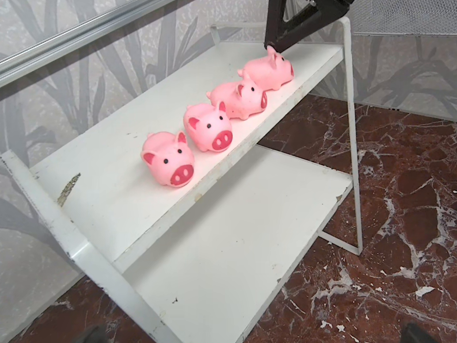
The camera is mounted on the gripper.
**Question:** Measured side to side, is the pink pig at pixel (168, 155) larger than 20 millimeters?
**Answer:** Yes

**Question:** Say the depth of the pink pig at pixel (168, 155). Answer in mm.
**Answer:** 198 millimeters

